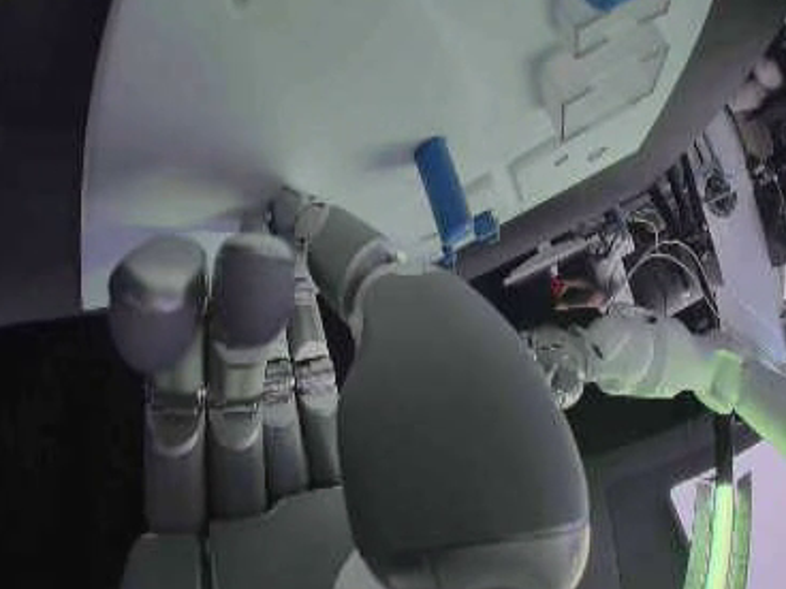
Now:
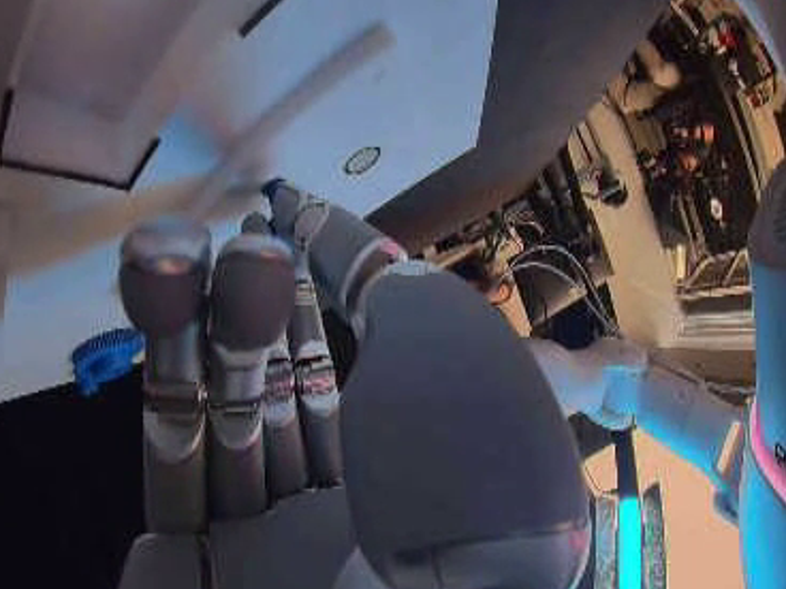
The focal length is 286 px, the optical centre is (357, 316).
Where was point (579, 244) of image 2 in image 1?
[696, 241]
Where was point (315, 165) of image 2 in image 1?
[577, 152]
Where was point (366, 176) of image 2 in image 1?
[587, 163]
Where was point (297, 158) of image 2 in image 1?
[576, 147]
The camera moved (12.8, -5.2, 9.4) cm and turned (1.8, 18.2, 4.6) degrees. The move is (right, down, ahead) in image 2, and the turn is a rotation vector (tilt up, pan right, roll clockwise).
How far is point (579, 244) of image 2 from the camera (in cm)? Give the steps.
Match in image 1: (696, 241)
Lens distortion: too large to triangulate
Depth by eye ≈ 49.4 cm
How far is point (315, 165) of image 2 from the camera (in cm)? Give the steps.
Match in image 1: (577, 152)
Lens distortion: too large to triangulate
Depth by eye ≈ 13.6 cm
